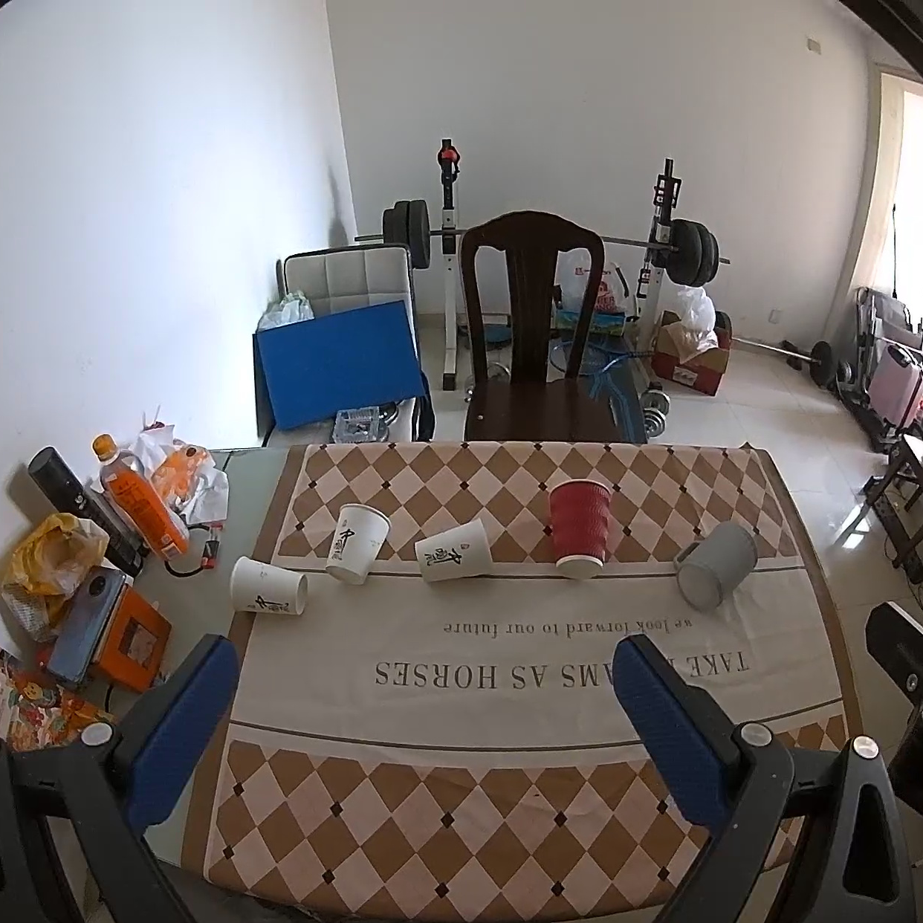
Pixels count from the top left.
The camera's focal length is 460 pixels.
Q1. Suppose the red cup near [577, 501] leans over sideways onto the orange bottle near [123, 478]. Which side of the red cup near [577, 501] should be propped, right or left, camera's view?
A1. left

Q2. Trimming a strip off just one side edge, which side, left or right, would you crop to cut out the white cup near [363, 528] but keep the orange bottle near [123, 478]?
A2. right

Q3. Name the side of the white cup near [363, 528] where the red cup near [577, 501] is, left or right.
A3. right

